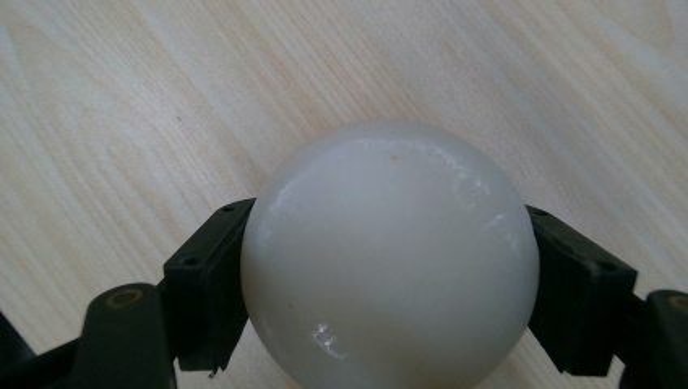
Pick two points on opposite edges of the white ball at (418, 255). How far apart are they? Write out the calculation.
Actual span ≈ 6.4 cm
Edge pixels: (242, 255), (537, 255)
Apparent span = 537 − 242 = 295 px
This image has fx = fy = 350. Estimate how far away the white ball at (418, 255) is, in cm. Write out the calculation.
Depth = focal length × actual span ÷ apparent span = 350 × 6.4 ÷ 295 = 7.6 cm
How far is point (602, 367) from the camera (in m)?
0.07
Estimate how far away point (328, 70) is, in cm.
11.9
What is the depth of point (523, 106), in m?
0.12
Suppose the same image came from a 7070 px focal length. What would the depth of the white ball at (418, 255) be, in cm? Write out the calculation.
Depth = focal length × actual span ÷ apparent span = 7070 × 6.4 ÷ 295 = 153.4 cm
